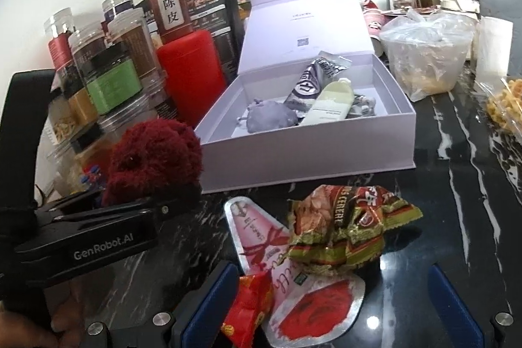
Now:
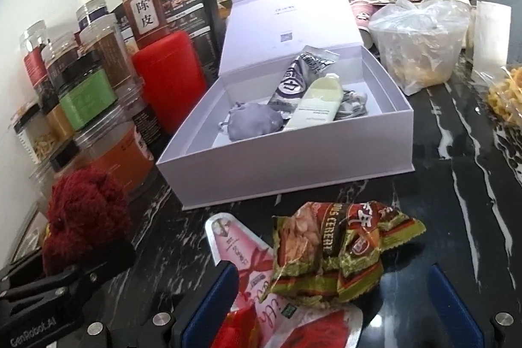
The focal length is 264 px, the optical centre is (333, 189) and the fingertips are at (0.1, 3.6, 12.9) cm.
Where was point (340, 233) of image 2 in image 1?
[349, 210]
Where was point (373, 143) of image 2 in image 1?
[379, 140]
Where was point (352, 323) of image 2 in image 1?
[356, 291]
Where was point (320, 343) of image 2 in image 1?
[326, 308]
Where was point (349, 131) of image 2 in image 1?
[358, 128]
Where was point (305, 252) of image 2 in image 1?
[319, 225]
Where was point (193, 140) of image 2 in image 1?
[214, 132]
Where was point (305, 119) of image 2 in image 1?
[319, 117]
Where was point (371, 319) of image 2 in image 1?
[372, 289]
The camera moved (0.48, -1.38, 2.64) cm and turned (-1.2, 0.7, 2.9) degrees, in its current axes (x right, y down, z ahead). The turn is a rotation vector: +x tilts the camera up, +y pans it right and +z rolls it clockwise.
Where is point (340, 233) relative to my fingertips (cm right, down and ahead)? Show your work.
Match in image 1: (349, 210)
Lens distortion: small
Corrected for the turn = (349, 210) rotated by (1.2, -0.7, -2.9) degrees = (347, 204)
Disparity in y = 204 - 233 = -29 px
Pixels from centre = 204 - 189 = 15 px
Depth = (focal length * move down - pixels from centre * move ahead) / disparity = (264 * (-1.38) - 15 * 2.64) / (-29) = (-364.32 - 39.6) / (-29) = -403.92 / (-29) = 13.9 cm
Right of the camera = (x - centre x) * depth / focal length = (340 - 333) * 13.9 / 264 = 0.4 cm
Down from the camera = (y - centre y) * depth / focal length = (233 - 189) * 13.9 / 264 = 2.3 cm
Offset = (right, down, depth) - fingertips = (0.4, 2.3, 13.9) - (0.1, 3.6, 12.9) = (0.3, -1.3, 1.0) cm
Between the fingers? maybe
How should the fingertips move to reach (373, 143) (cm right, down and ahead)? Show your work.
Match in image 1: (379, 140)
Lens distortion: small
Corrected for the turn = (379, 140) rotated by (1.2, -0.7, -2.9) degrees = (373, 132)
Disparity in y = 132 - 143 = -11 px
Pixels from centre = 132 - 189 = -57 px
Depth = (focal length * move down - pixels from centre * move ahead) / disparity = (264 * (-1.38) - (-57) * 2.64) / (-11) = (-364.32 - (-150.48)) / (-11) = -213.84 / (-11) = 19.4 cm
Right of the camera = (x - centre x) * depth / focal length = (373 - 333) * 19.4 / 264 = 2.9 cm
Down from the camera = (y - centre y) * depth / focal length = (143 - 189) * 19.4 / 264 = -3.4 cm
Offset = (right, down, depth) - fingertips = (2.9, -3.4, 19.4) - (0.1, 3.6, 12.9) = (2.8, -7.0, 6.5) cm
Between the fingers? no
